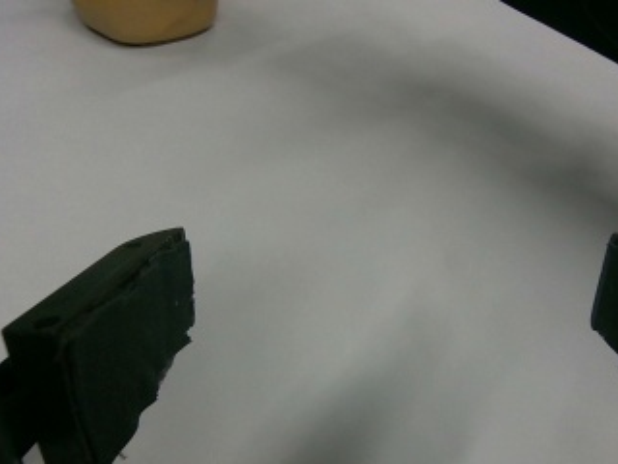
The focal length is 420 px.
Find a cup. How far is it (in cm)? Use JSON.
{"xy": [145, 20], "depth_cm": 22.8}
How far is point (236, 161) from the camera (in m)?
0.201
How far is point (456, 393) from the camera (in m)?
0.154
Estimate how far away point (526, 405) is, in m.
0.159
